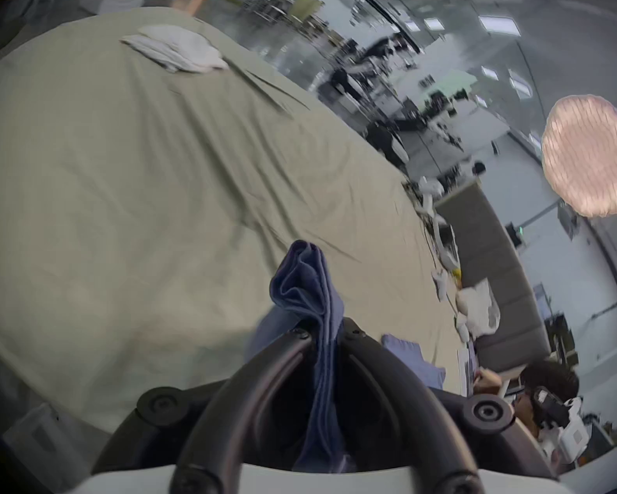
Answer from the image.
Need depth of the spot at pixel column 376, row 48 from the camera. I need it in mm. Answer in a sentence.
Seen from the camera, the spot at pixel column 376, row 48 lies at a depth of 2884 mm.
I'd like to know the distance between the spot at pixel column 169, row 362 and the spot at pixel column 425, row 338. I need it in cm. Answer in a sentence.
The actual distance between the spot at pixel column 169, row 362 and the spot at pixel column 425, row 338 is close to 61.9 cm.
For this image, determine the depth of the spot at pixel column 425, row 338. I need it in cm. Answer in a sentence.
The z-distance from the camera to the spot at pixel column 425, row 338 is 55.1 cm.
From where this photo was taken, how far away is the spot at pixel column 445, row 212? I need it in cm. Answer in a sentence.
In this image, the depth of the spot at pixel column 445, row 212 is roughly 121.6 cm.
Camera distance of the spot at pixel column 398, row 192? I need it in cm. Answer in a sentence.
From where the picture was taken, the spot at pixel column 398, row 192 is about 96.8 cm away.
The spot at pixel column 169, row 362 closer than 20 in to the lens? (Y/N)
Y
